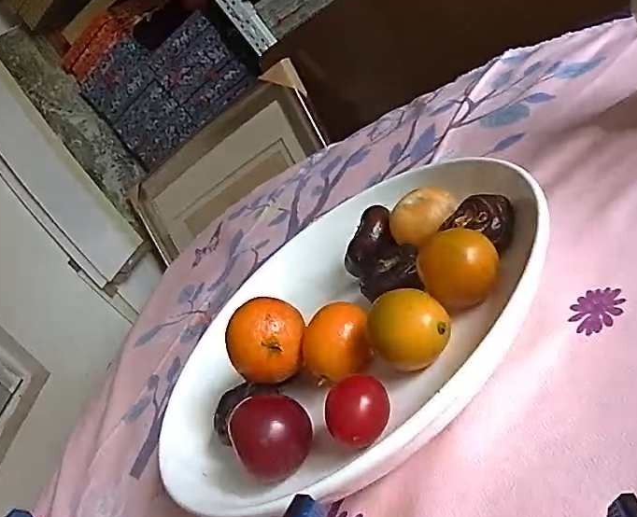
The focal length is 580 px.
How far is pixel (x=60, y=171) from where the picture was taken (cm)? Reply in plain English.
153 cm or so.
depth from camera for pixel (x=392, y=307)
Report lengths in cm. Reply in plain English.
I'd say 25 cm.
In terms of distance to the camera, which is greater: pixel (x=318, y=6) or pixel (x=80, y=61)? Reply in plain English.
Pixel (x=80, y=61) lies farther out.
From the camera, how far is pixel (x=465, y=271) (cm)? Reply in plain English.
Pixel (x=465, y=271) sits about 25 cm away.
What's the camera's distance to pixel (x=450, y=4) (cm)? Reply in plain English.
Depth: 106 cm.
